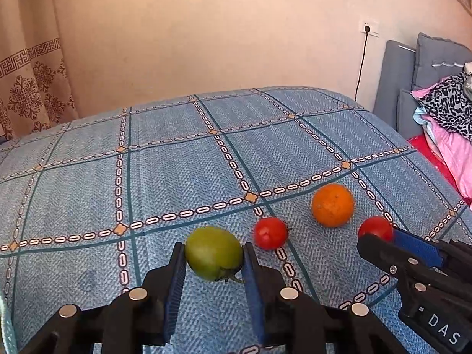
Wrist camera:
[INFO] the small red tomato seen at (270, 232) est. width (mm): 29
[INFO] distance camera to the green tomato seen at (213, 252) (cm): 10.8
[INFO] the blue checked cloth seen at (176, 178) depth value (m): 0.243
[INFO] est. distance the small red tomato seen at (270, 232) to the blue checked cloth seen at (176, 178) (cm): 11.6
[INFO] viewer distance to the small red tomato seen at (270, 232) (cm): 17.2
